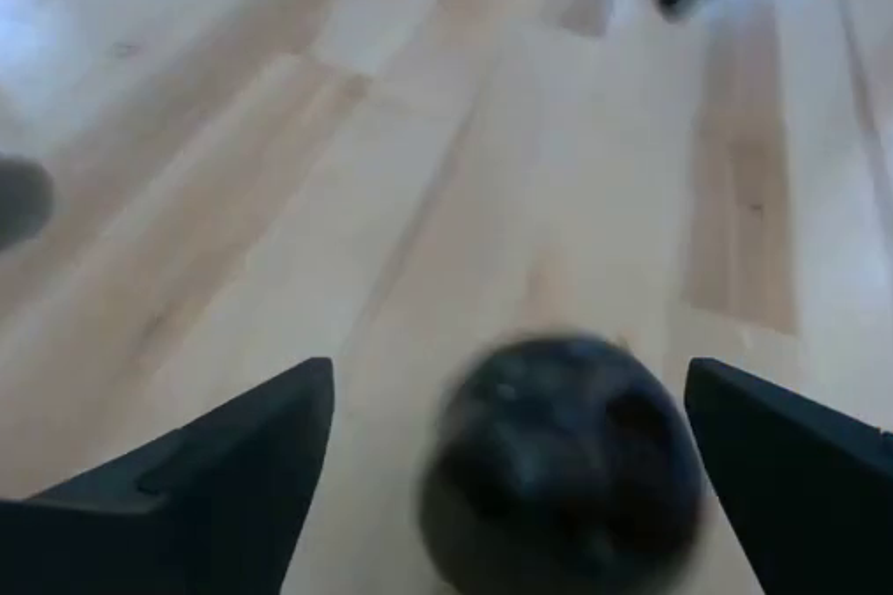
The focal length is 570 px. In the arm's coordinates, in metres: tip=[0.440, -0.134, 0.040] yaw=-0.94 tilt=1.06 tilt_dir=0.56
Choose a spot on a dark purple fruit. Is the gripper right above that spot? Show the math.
Dark purple fruit: pixel (560, 506)
Where the gripper would land: (518, 391)
Offset right in the image ≈ 0.008 m
Offset up in the image ≈ -0.022 m
Image right, in the arm's axes = (cos(yaw), sin(yaw)) = (cos(-0.94), sin(-0.94)) = (0.590, -0.808)
Image up, in the arm's axes = (-sin(yaw), cos(yaw)) = (0.808, 0.590)
Move = offset right × image right + offset up × image up = 0.008 × (0.590, -0.808) + (-0.022) × (0.808, 0.590) = (-0.013, -0.019) m
New position = tip + move = (0.440, -0.134) + (-0.013, -0.019) = (0.427, -0.153) m
Length of the move = √((-0.013)² + (-0.019)²) = 0.023 m
Lined up (within 0.02 m)? 0.023 ≥ 0.02, so no
